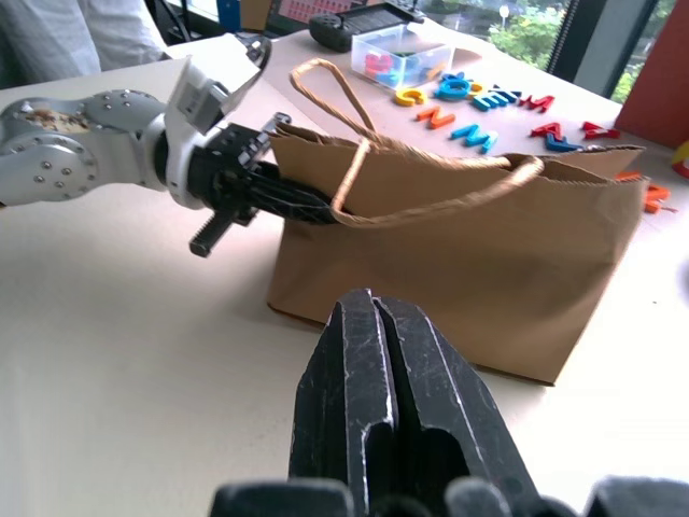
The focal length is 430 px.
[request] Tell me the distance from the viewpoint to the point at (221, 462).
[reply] 22.7 cm
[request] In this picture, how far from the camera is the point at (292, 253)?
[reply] 28.4 cm
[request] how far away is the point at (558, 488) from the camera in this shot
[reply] 21.6 cm
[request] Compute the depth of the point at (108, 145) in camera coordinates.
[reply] 27.0 cm
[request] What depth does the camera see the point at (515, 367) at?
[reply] 26.5 cm
